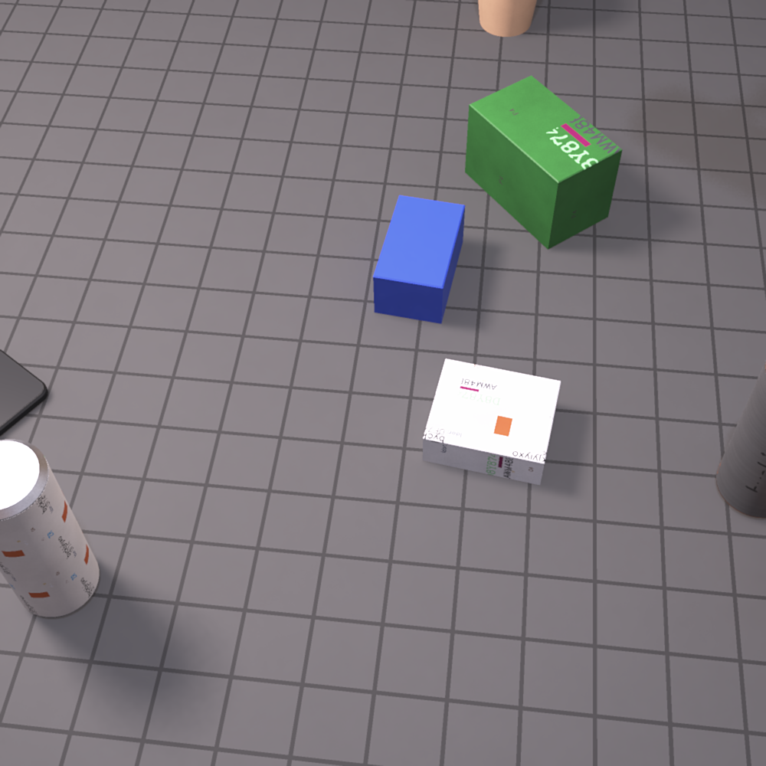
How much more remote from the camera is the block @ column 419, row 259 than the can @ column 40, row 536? The gap is 7.8 inches.
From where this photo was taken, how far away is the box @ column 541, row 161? Looks like 32.6 inches.
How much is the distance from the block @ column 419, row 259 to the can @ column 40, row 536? It comes to 13.7 inches.
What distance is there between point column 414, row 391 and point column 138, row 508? 8.4 inches or so.
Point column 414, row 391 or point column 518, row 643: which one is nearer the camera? Point column 518, row 643, by the look of it.
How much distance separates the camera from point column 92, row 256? Approximately 34.5 inches.
